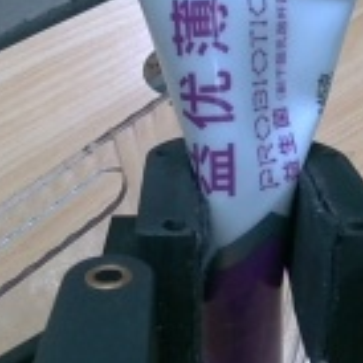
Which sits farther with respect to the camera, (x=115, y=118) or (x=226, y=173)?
(x=115, y=118)

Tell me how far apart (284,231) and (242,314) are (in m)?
0.015

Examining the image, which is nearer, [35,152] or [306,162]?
[306,162]

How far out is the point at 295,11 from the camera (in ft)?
0.258

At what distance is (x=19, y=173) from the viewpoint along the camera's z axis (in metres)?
0.276

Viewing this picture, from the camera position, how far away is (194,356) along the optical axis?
0.083m

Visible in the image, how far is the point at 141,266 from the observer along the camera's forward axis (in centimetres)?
7.4

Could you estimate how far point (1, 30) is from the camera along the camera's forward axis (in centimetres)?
136.4

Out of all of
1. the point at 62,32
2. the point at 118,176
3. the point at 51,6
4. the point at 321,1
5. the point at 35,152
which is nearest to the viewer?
the point at 321,1

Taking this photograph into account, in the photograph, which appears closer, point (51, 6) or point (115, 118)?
point (115, 118)

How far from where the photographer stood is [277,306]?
97 millimetres

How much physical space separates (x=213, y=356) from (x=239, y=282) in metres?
0.014

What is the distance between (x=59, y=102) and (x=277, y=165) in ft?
0.767

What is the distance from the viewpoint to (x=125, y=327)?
0.208ft

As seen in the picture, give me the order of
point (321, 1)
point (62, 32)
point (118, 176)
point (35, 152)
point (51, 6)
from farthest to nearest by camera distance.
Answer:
point (51, 6), point (62, 32), point (35, 152), point (118, 176), point (321, 1)

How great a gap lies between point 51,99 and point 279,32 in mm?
244

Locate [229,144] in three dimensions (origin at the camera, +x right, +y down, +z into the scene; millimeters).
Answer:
(7, -6, 86)

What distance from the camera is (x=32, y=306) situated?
5.38 inches

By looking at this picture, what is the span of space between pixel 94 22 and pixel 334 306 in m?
0.300

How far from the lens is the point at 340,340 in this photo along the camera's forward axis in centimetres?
8.1

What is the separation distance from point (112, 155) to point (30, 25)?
52.69 inches

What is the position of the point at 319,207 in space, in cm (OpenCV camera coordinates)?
(2.0, 0.4, 8.3)

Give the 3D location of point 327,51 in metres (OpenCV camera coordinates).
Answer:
(0.021, -0.019, 0.083)
